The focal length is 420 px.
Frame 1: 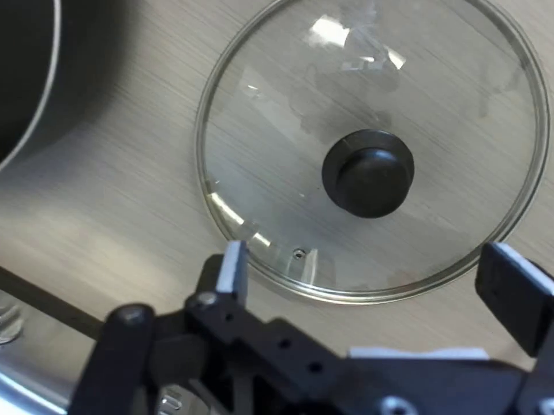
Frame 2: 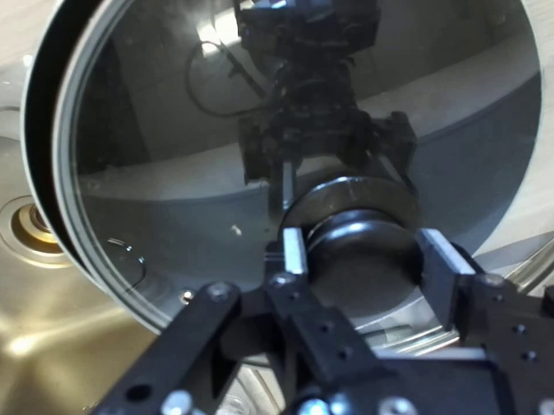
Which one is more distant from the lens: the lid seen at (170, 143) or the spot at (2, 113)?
spot at (2, 113)
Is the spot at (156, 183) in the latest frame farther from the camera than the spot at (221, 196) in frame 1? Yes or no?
no
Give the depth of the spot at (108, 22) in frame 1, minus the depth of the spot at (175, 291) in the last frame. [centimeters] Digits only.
6.1
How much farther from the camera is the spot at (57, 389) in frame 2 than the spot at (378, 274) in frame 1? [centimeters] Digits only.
23.4
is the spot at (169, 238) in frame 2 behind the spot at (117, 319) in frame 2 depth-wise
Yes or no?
no
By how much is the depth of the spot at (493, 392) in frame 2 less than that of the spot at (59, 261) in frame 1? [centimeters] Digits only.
28.9
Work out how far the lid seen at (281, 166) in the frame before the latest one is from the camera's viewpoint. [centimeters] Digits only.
31.9
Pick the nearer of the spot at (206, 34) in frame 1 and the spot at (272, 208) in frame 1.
spot at (206, 34) in frame 1
